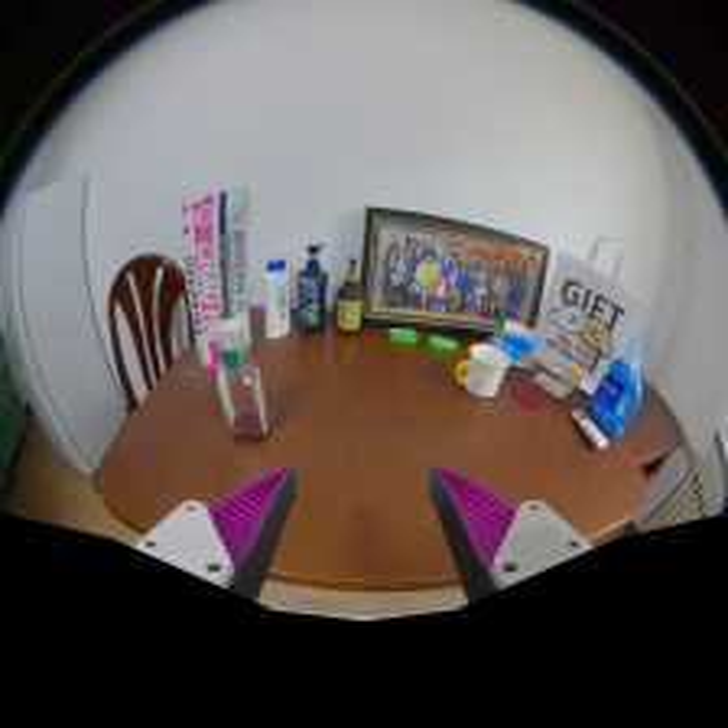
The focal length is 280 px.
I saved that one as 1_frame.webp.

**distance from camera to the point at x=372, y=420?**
Roughly 0.475 m.

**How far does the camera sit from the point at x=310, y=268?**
Roughly 0.638 m.

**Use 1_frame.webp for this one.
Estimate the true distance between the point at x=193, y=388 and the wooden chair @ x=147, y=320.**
Roughly 0.344 m.

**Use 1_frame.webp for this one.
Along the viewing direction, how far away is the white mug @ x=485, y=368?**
Roughly 0.514 m.

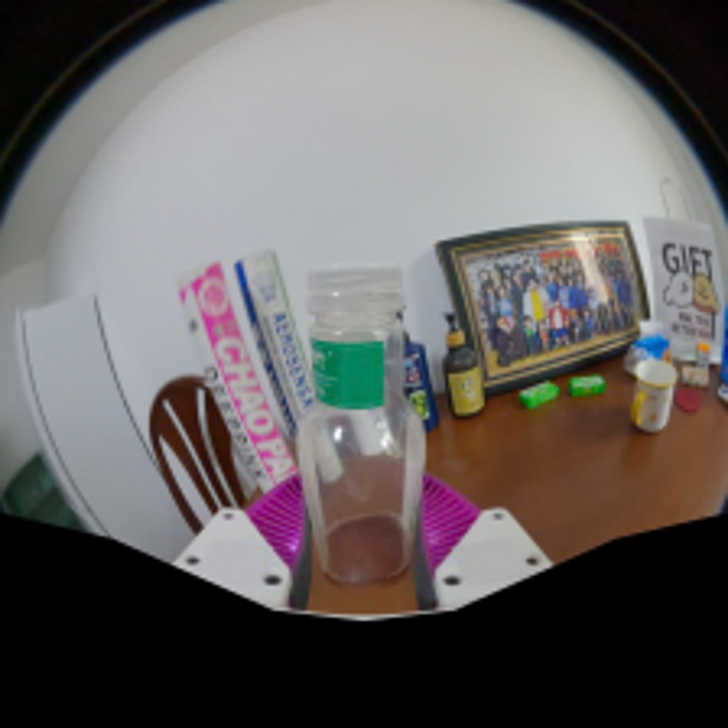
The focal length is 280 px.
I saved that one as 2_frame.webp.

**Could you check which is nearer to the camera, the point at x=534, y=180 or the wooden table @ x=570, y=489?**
The wooden table @ x=570, y=489.

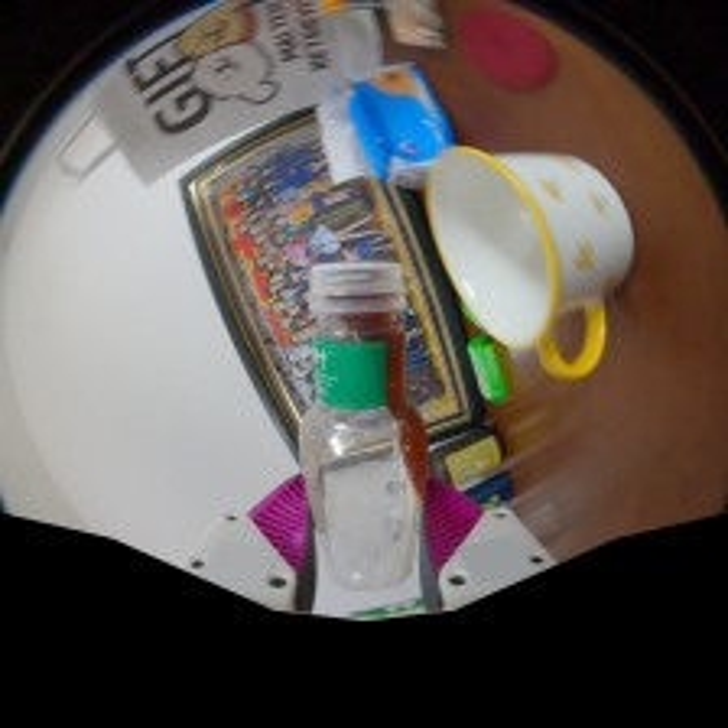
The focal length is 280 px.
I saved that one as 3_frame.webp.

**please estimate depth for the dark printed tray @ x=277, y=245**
Roughly 0.316 m.

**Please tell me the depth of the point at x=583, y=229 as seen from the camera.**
Roughly 0.064 m.

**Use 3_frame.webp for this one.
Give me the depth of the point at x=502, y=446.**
Roughly 0.333 m.

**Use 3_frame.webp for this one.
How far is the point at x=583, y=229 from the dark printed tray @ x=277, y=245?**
Roughly 0.326 m.

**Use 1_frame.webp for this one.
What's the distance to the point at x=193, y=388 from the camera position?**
Roughly 0.497 m.

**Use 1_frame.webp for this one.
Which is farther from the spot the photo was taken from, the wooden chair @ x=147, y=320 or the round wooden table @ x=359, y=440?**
The wooden chair.

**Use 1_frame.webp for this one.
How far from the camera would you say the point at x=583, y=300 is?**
Roughly 0.553 m.

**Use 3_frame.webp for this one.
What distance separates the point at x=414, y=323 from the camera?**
Roughly 0.340 m.

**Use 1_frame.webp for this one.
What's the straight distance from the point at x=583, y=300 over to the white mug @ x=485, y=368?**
Roughly 0.372 m.

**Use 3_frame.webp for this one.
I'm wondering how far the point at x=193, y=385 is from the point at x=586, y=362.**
Roughly 0.522 m.

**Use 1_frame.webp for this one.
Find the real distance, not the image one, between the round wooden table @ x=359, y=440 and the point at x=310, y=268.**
Roughly 0.418 m.

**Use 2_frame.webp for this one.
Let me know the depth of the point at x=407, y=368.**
Roughly 0.395 m.

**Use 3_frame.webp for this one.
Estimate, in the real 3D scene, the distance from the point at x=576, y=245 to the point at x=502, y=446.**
Roughly 0.327 m.

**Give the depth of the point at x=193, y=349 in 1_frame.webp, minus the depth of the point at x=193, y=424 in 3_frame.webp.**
0.165 m.

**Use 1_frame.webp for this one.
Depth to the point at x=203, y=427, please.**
Roughly 0.416 m.

